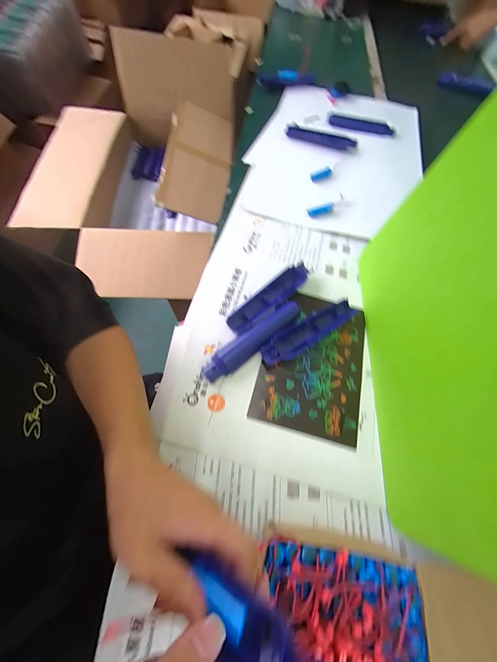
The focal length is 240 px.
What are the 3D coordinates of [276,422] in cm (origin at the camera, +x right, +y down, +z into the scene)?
(3.7, 11.9, 31.2)

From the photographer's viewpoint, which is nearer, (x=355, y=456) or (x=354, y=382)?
(x=355, y=456)

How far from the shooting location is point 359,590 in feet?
0.678

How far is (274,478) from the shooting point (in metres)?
0.287

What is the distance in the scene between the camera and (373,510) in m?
0.278

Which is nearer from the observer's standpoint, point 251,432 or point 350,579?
point 350,579

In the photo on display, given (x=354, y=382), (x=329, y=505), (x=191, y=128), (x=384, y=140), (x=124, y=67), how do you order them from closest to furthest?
(x=329, y=505) → (x=354, y=382) → (x=384, y=140) → (x=124, y=67) → (x=191, y=128)

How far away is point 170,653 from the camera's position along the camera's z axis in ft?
0.424

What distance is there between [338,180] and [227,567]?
665mm

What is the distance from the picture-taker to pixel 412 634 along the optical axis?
0.199 meters

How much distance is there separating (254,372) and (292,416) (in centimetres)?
7.7

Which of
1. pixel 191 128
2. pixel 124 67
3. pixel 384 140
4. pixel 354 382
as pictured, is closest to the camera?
pixel 354 382

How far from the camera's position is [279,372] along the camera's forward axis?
0.340 metres

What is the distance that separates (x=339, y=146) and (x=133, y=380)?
0.627 m

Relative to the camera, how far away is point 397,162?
607 millimetres

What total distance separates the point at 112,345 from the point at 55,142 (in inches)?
33.71

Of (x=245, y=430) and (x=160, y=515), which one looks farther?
(x=245, y=430)

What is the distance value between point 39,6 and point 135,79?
0.586m

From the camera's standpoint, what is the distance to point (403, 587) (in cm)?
21.1

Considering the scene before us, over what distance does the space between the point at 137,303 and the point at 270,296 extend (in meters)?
0.796

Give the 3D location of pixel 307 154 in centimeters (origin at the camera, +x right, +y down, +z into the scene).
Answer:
(13.4, -40.6, 55.2)

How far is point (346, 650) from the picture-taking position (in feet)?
0.612

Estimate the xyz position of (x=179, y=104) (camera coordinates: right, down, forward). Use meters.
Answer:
(-0.201, -0.657, 0.696)
